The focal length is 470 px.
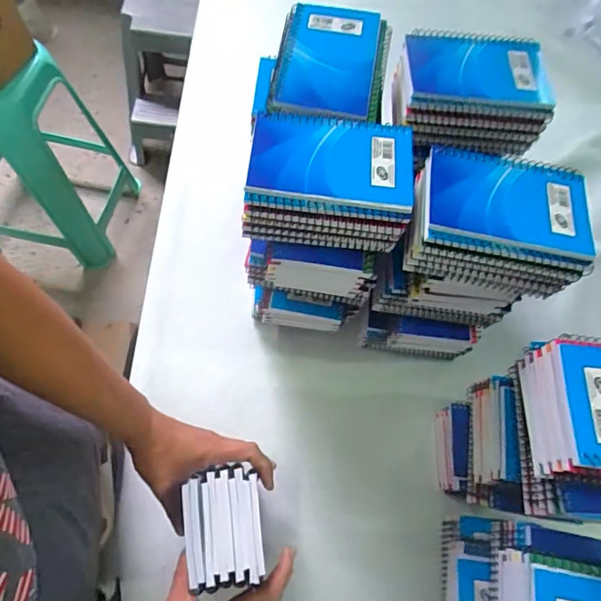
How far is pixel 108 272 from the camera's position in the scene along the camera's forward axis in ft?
5.049

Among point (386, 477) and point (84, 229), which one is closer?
point (386, 477)

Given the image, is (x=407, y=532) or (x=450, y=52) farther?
(x=407, y=532)

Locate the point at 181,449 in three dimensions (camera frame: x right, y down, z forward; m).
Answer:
(-0.111, 0.140, 0.435)

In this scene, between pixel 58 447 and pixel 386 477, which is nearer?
pixel 58 447

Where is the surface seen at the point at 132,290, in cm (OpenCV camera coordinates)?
(-56.3, -3.3, 155.9)

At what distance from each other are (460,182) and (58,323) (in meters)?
0.329

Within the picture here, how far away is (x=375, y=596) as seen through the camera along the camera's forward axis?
0.496 metres

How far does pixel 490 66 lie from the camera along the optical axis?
0.439 metres

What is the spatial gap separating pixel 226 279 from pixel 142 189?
117.9cm

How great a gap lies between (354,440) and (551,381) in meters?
0.285

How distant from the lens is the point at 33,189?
1.233 metres

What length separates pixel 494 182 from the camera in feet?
1.239

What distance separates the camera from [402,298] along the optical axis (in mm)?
467

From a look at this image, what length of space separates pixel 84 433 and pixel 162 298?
0.233 metres

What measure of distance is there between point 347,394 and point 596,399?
317mm

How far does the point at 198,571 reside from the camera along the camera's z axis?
0.389 metres

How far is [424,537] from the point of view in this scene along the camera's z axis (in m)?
0.516

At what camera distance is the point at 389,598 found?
0.494 meters

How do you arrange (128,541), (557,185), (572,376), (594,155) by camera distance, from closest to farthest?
1. (572,376)
2. (557,185)
3. (128,541)
4. (594,155)

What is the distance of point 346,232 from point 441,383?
295 mm

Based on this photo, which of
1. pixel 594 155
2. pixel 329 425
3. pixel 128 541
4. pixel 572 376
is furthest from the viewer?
pixel 594 155

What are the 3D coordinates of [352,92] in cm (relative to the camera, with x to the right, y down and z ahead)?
(4.4, -17.7, 39.6)
